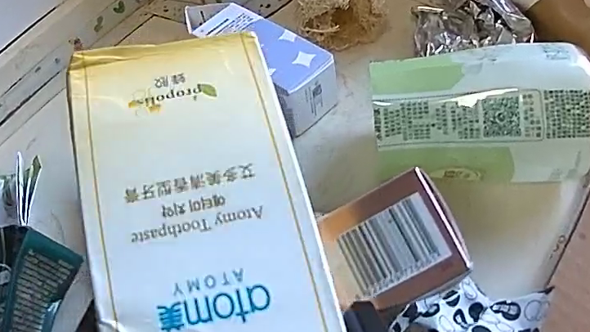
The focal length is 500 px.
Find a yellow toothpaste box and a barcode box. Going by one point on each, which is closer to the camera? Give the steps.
Yellow toothpaste box: at (221, 271), depth ~ 10.1 cm
Barcode box: at (393, 243), depth ~ 13.2 cm
Depths: 10.1 < 13.2
Answer: yellow toothpaste box
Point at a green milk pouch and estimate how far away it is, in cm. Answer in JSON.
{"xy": [10, 279], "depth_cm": 20.7}
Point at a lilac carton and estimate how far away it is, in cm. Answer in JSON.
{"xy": [296, 75], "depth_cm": 25.0}
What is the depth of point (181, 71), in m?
0.12
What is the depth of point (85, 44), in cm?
36.0
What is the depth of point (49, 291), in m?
0.23
